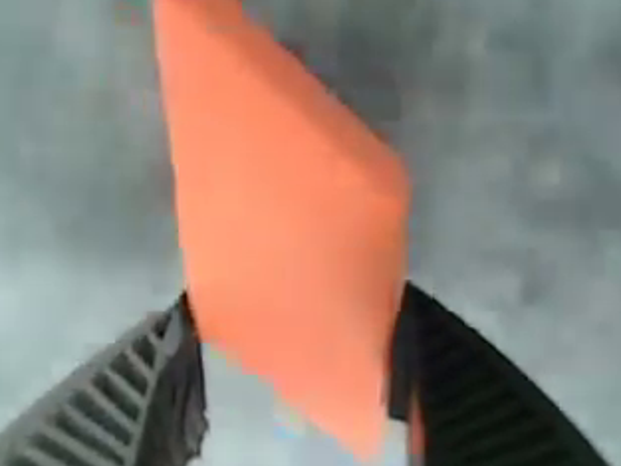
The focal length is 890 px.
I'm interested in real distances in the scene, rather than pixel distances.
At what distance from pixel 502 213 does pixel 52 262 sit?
65 millimetres

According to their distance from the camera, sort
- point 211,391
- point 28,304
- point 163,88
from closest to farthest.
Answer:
point 163,88, point 28,304, point 211,391

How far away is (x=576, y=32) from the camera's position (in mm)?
114

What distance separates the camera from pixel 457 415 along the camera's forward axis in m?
0.10

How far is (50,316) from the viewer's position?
12.6 cm

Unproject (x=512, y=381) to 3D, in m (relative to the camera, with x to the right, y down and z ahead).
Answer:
(0.024, 0.017, 0.105)

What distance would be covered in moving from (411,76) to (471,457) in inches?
1.86

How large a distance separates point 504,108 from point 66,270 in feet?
0.21

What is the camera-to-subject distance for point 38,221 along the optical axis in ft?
0.38

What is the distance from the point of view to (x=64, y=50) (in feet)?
0.33

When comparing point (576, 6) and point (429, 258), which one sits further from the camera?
point (429, 258)

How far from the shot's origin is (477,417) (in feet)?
0.33

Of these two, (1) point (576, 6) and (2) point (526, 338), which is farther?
(2) point (526, 338)

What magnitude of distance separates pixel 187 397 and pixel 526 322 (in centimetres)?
6.4

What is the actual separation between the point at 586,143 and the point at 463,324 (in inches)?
1.29

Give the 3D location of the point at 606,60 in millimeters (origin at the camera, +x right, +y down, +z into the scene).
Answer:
(39, -23, 118)

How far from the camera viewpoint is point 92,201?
11.5 cm

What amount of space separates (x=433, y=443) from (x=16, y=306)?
61mm

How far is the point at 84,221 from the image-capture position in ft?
0.38

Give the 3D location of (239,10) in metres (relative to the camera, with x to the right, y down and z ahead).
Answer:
(-0.008, -0.025, 0.099)

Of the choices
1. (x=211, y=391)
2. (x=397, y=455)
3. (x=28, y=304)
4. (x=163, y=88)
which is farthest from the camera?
(x=397, y=455)

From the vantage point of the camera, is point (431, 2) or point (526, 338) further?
point (526, 338)

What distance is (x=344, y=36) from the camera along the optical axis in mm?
107
